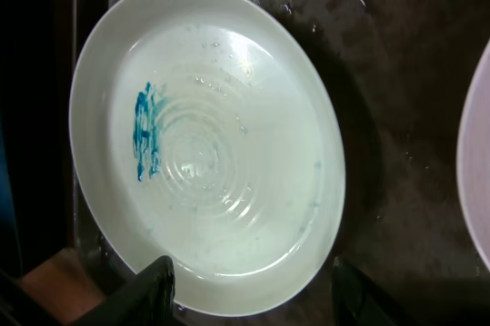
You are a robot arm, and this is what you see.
<question>Give me the in-plane correction for aiming the gripper at the round white shallow plate located at (207, 143).
[a] left 3 centimetres / up 1 centimetre
[b] right 3 centimetres / up 1 centimetre</question>
<answer>a</answer>
<question>Distance the end effector must still advance to come level with the round white shallow plate located at (207, 143)?
[a] 4 centimetres
[b] 18 centimetres
[c] 9 centimetres</question>
<answer>c</answer>
